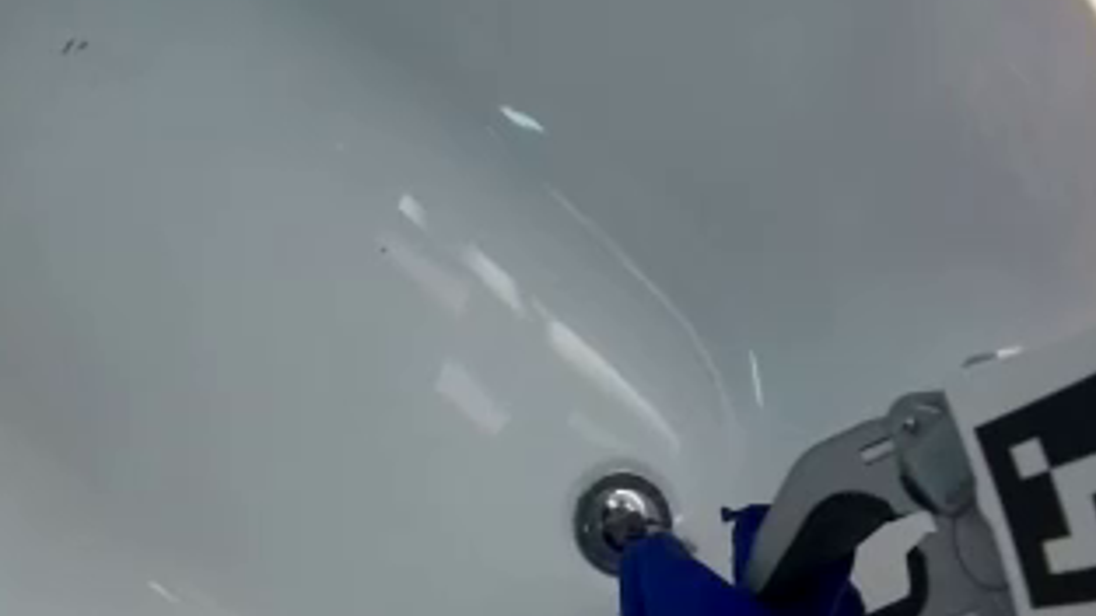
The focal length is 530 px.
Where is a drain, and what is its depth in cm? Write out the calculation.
Pixel: (621, 505)
Edge pixels: (582, 548), (651, 484)
Size in pixels = sqrt((651 - 582)**2 + (548 - 484)**2) = 94 px
Real size ~ 6.2 cm
Distance = focal length * real size / size in pixels = 530 * 6.2 / 94 = 35.0 cm
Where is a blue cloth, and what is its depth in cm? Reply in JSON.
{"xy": [667, 589], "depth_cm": 22.0}
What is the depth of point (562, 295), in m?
0.351
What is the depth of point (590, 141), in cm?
34.4
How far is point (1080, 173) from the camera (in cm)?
22.9
